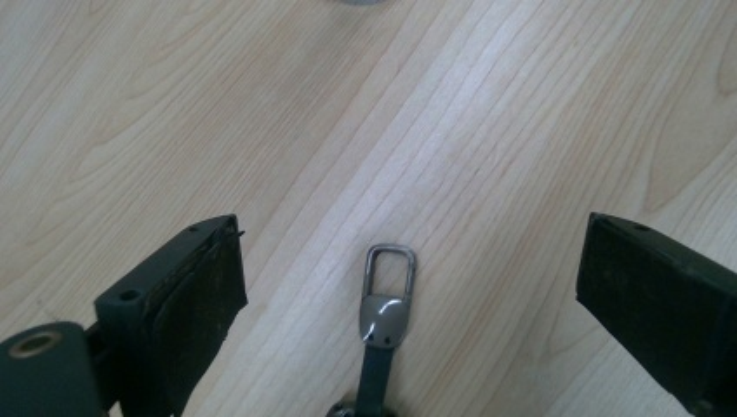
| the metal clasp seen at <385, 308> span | 4 centimetres |
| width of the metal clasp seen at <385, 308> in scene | 2 centimetres |
